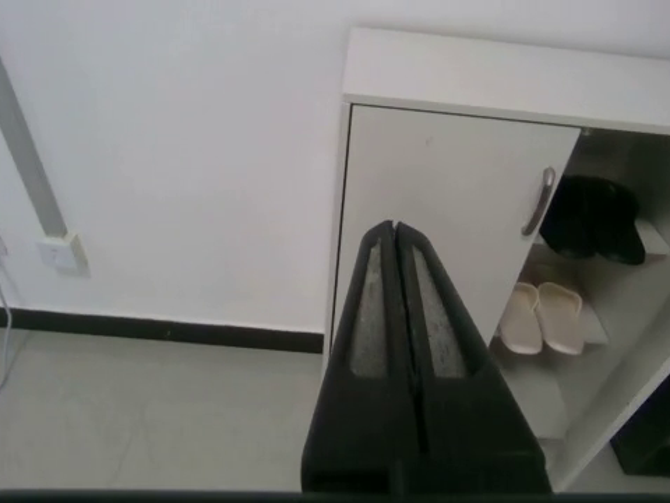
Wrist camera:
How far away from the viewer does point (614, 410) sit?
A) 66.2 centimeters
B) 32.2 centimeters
A)

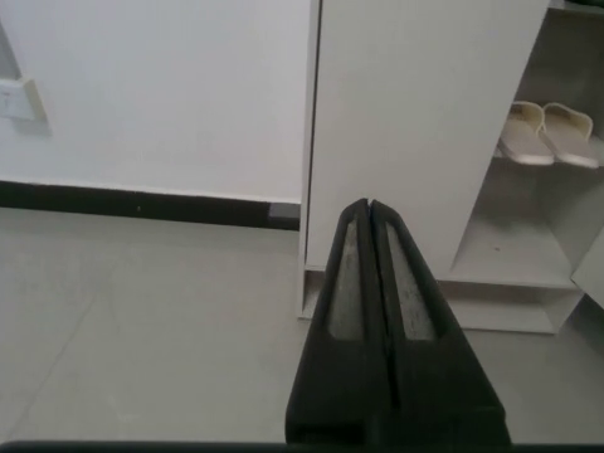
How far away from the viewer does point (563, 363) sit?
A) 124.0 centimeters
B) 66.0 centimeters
B)

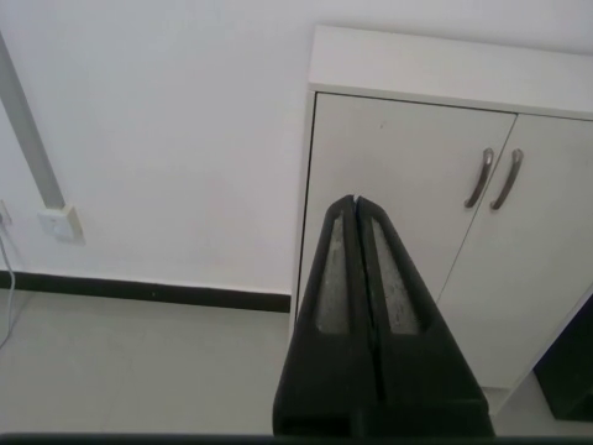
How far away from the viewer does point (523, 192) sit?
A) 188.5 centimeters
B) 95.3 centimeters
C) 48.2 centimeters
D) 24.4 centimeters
C)

